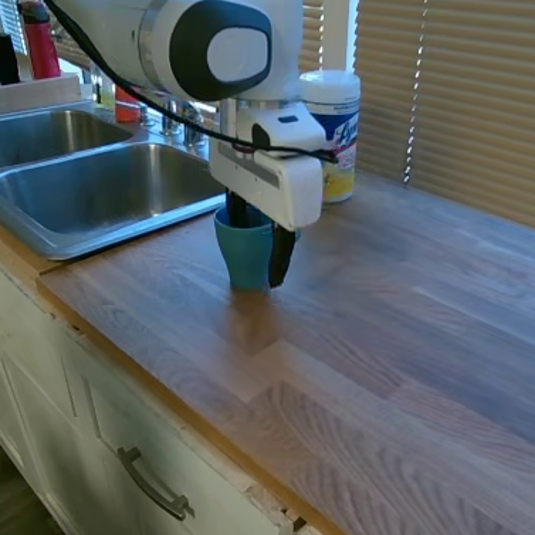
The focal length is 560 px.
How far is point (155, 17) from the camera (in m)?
0.47
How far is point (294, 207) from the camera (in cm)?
56.5
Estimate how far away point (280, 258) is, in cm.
64.6
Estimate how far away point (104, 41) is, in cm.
52.5
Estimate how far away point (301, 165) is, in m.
0.56
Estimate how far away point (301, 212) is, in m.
0.57
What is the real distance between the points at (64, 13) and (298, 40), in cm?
21.8
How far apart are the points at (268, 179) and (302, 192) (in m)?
0.05
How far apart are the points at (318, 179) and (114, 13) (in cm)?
24.4
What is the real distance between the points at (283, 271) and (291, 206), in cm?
11.7
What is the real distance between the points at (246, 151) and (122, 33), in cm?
16.5
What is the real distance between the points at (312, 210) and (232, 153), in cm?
14.3
